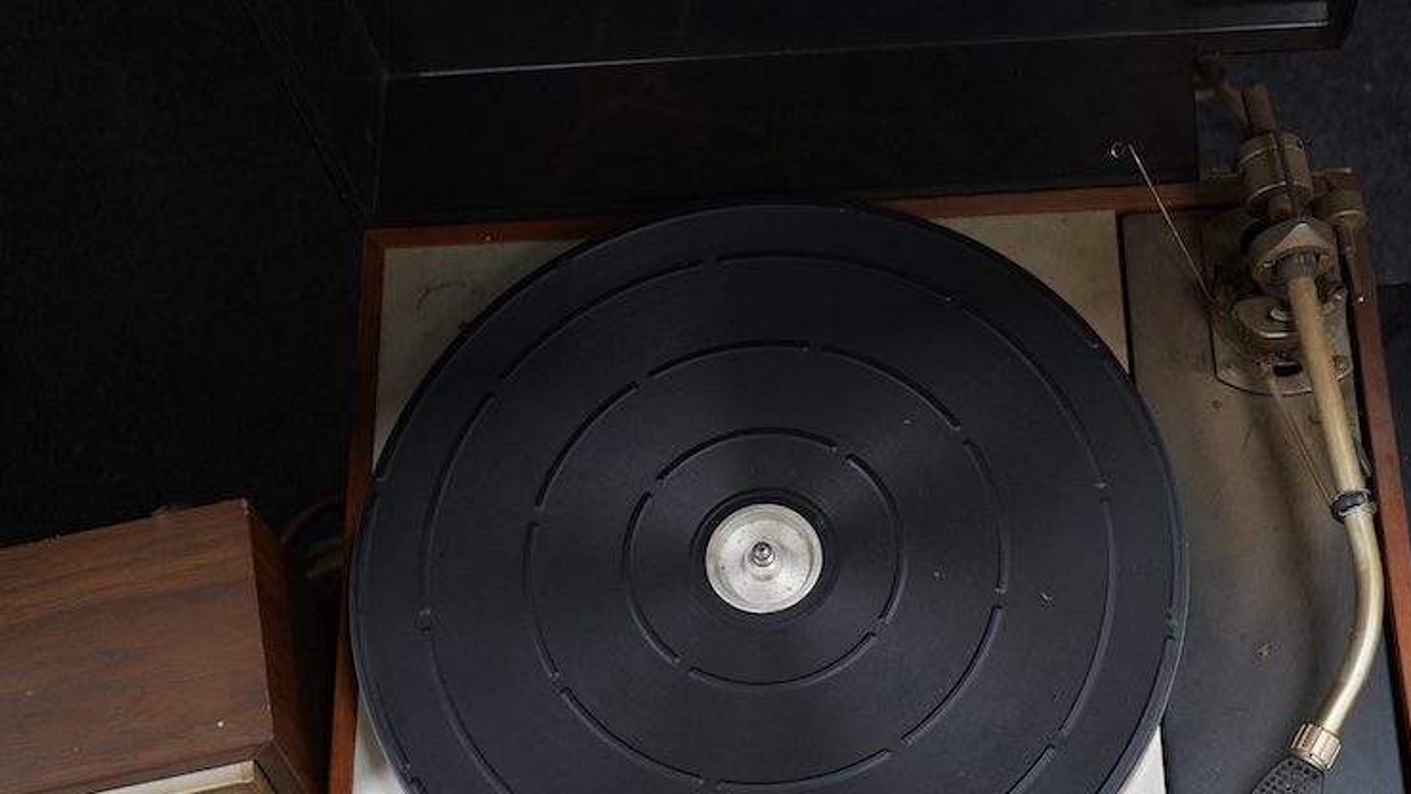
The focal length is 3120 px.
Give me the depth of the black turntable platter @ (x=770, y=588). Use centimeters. about 113.7cm
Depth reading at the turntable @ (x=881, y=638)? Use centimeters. about 112.2cm
